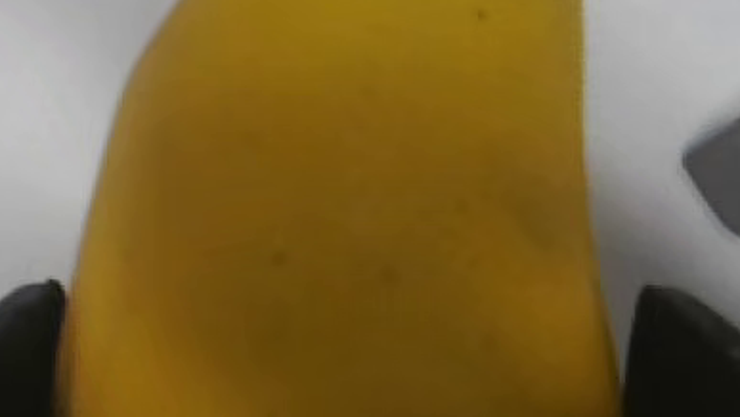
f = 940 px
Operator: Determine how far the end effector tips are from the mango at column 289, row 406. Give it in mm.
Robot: Roughly 38mm.
